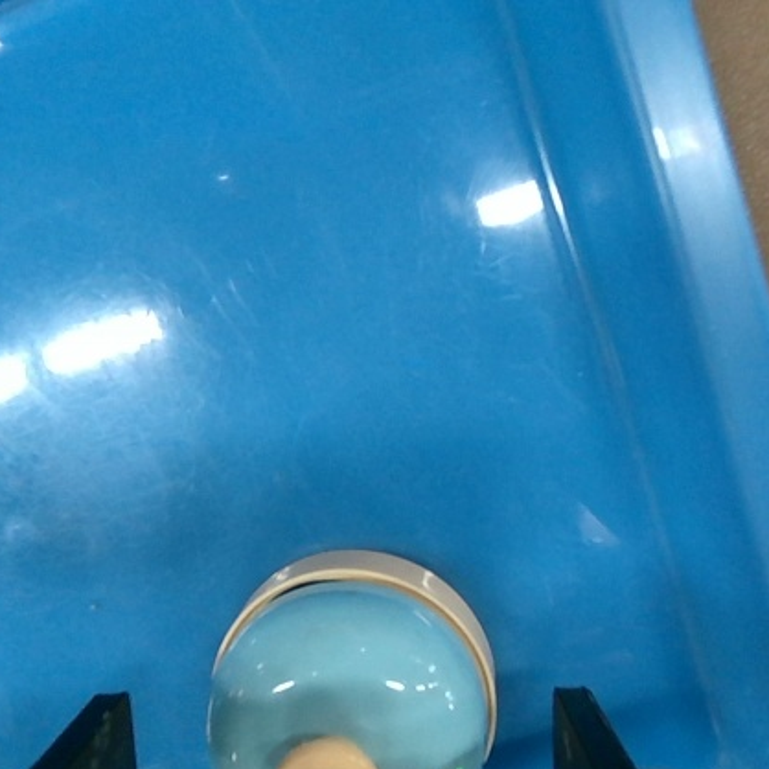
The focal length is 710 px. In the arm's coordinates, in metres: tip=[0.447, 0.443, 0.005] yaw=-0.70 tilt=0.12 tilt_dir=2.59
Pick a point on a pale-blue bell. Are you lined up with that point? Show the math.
Pale-blue bell: pixel (350, 709)
Spot straight below the gripper: (343, 703)
Offset right in the image ≈ 0.006 m
Offset up in the image ≈ 0.013 m
Image right, in the arm's axes = (cos(yaw), sin(yaw)) = (cos(-0.70), sin(-0.70)) = (0.765, -0.644)
Image up, in the arm's axes = (-sin(yaw), cos(yaw)) = (0.644, 0.765)
Move = offset right × image right + offset up × image up = 0.006 × (0.765, -0.644) + 0.013 × (0.644, 0.765) = (0.013, 0.006) m
New position = tip + move = (0.447, 0.443) + (0.013, 0.006) = (0.460, 0.449) m
Length of the move = √(0.013² + 0.006²) = 0.014 m
Lined up (within 0.02 m)? 0.014 < 0.02, so yes
